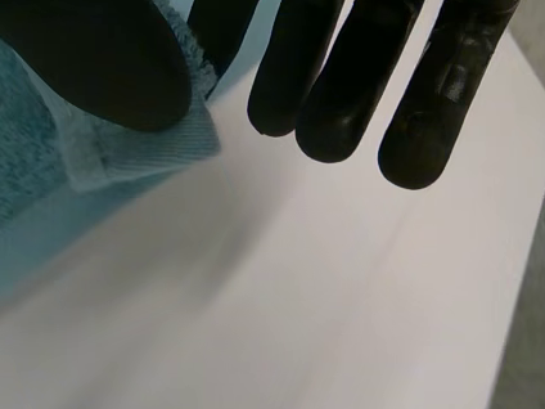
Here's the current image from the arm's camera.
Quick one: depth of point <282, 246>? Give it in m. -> 0.256
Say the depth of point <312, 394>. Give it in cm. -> 25.0
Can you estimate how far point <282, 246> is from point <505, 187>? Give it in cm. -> 29.2
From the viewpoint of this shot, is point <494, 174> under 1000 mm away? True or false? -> true
